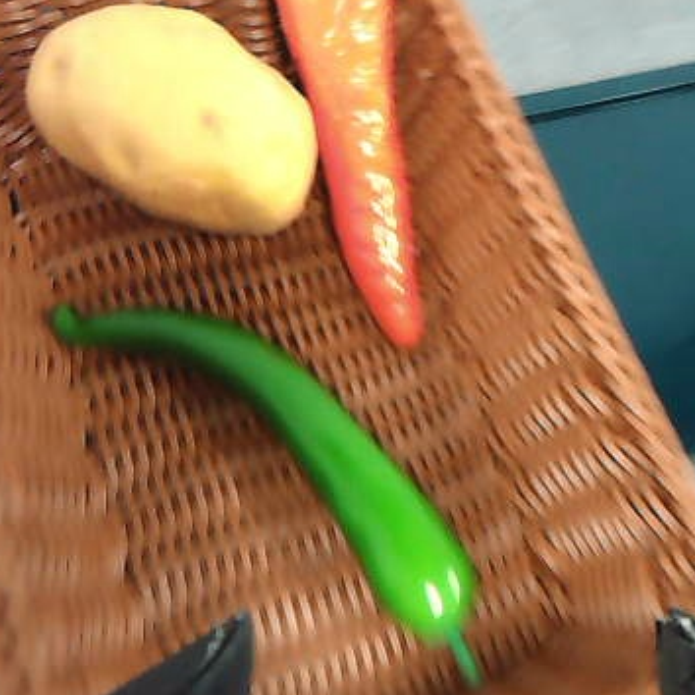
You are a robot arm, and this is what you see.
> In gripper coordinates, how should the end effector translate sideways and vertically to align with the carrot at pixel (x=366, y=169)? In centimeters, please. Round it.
Left 3 cm / up 6 cm
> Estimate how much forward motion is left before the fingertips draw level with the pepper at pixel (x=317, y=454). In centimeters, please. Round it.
15 cm
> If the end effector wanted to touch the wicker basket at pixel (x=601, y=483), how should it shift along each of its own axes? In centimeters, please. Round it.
Right 5 cm / down 3 cm / forward 15 cm
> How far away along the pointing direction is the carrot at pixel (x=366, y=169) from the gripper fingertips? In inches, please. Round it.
8 in
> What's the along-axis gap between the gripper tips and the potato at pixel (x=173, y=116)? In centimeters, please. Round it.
18 cm
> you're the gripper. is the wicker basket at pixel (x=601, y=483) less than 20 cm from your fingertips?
Yes
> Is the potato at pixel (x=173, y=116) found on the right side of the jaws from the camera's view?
No
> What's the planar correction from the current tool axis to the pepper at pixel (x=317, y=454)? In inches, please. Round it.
Left 2 in / down 1 in
